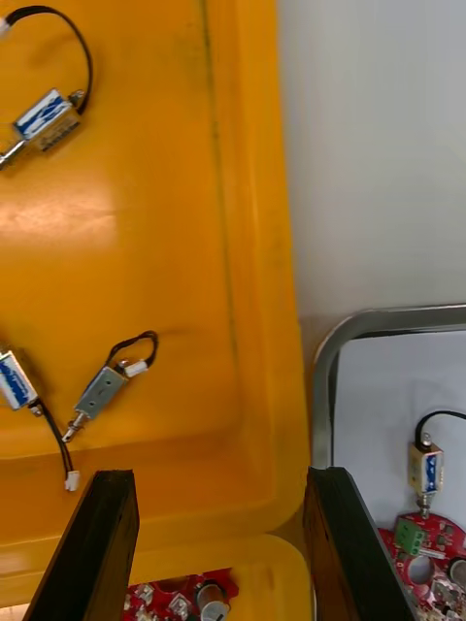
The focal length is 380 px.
<question>The point at (x=179, y=317) is how far from the camera?</question>
<answer>0.224m</answer>
<question>How much distance separates the camera from the point at (x=259, y=152)?</question>
<answer>0.154m</answer>
<question>please estimate depth for the point at (x=121, y=138)</question>
<answer>0.209m</answer>
<question>What distance is the shiny metal tray located at (x=321, y=408) from the camera at?</question>
<answer>0.216m</answer>
<question>depth from camera for the point at (x=450, y=367)</question>
<answer>0.246m</answer>
<question>Could you estimate how far the point at (x=193, y=53) is from the camera?</question>
<answer>0.208m</answer>
